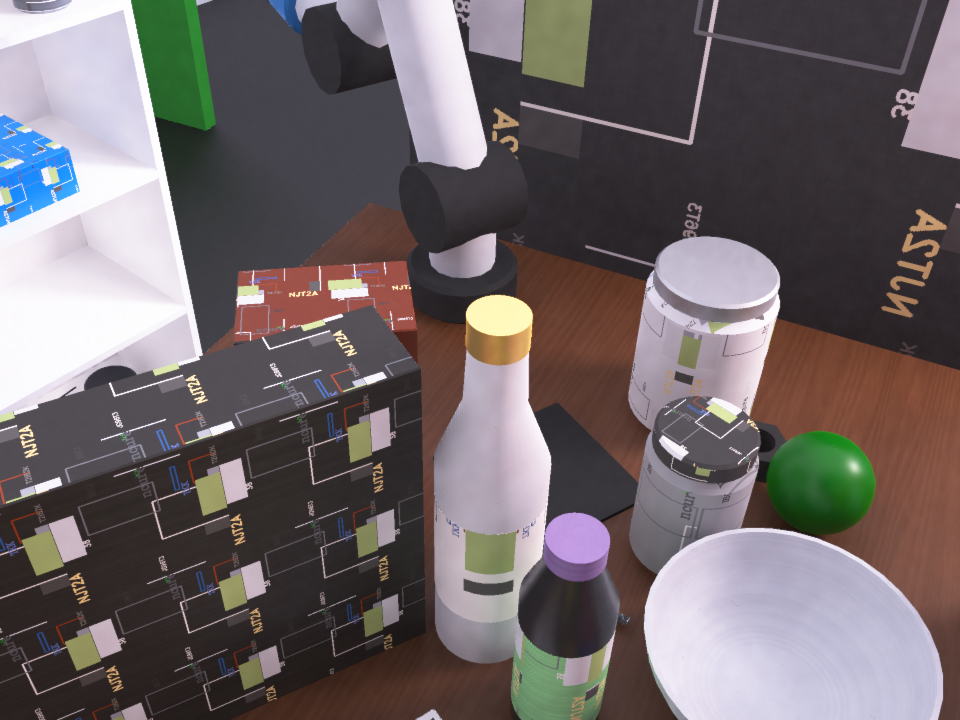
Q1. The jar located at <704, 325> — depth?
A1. 64.2 centimetres

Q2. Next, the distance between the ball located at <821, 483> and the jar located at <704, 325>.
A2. 12.2 centimetres

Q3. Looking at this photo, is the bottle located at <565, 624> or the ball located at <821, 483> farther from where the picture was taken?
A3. the ball

